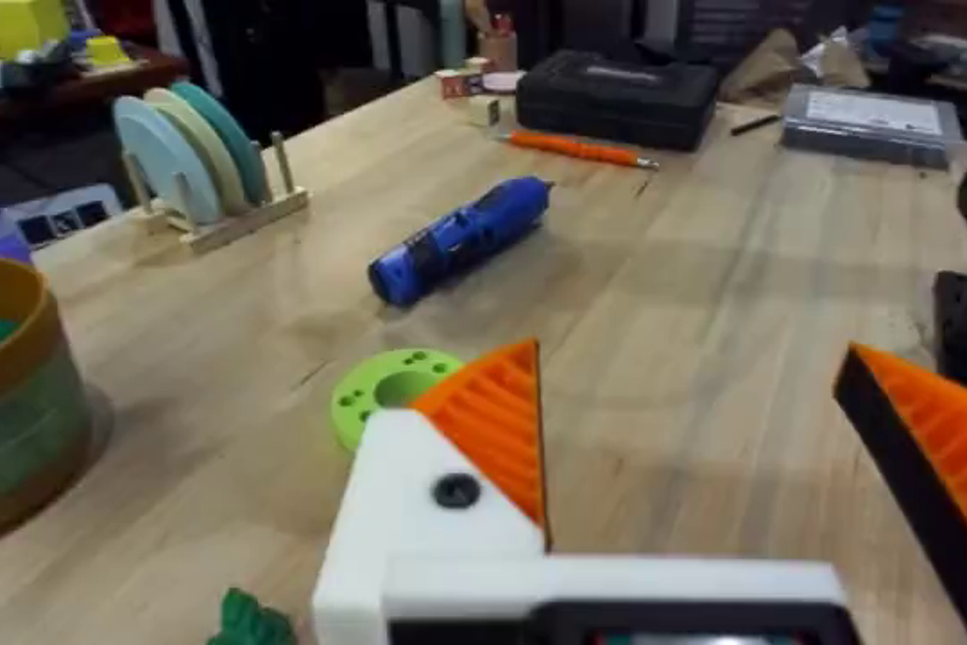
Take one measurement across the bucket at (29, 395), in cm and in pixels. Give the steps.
Real size ≈ 13.0 cm
Edges: (31, 267), (31, 513)
Apparent size = 513 − 267 = 246 px
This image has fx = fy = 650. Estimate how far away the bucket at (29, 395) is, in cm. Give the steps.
Distance from the camera = focal length × real size ÷ apparent size = 650 × 13.0 ÷ 246 = 34.3 cm
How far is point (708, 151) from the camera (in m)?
0.783
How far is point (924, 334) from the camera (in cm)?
48.7
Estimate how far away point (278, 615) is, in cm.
28.5
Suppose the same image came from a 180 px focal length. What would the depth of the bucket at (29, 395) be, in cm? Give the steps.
Distance from the camera = focal length × real size ÷ apparent size = 180 × 13.0 ÷ 246 = 9.5 cm
